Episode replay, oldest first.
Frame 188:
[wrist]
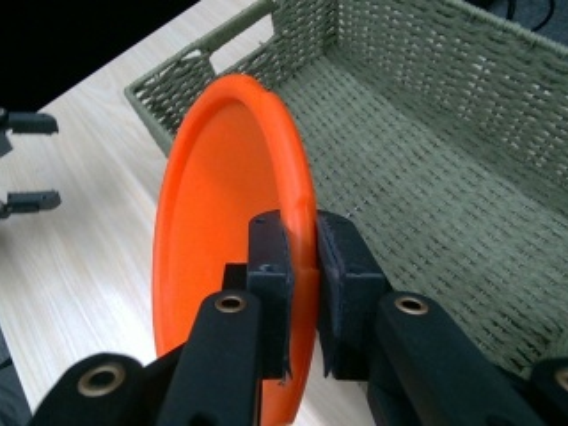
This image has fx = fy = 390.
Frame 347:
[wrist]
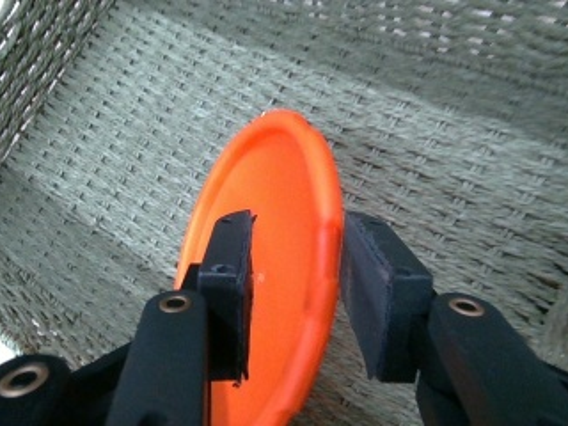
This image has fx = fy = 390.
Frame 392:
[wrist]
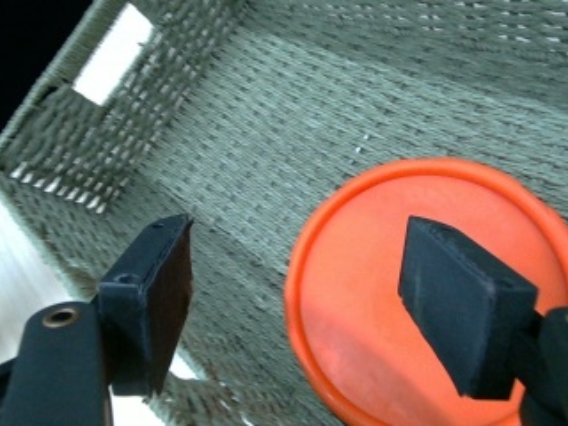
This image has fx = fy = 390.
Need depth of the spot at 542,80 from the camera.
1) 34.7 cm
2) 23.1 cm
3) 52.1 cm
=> 2
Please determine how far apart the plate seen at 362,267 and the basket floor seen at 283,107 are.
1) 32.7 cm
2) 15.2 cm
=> 2
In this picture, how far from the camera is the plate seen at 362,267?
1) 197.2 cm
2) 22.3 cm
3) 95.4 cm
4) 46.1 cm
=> 2
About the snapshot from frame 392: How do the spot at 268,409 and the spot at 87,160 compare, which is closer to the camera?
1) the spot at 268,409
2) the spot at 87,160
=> 1
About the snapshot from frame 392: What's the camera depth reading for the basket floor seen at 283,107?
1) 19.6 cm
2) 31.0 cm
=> 2
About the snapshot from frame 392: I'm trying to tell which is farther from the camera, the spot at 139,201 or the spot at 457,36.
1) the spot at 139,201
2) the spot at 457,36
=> 1
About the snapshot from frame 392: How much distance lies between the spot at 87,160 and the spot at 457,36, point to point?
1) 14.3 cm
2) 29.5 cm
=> 2
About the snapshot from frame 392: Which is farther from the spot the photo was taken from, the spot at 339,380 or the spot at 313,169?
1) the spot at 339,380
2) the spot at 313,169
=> 2
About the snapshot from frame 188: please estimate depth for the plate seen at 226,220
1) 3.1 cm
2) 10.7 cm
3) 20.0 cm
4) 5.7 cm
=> 3
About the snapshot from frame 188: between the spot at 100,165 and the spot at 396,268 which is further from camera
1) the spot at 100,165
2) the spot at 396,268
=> 1
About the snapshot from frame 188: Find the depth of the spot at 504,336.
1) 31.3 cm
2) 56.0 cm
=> 1
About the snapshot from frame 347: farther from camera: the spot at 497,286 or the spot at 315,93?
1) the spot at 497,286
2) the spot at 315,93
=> 2
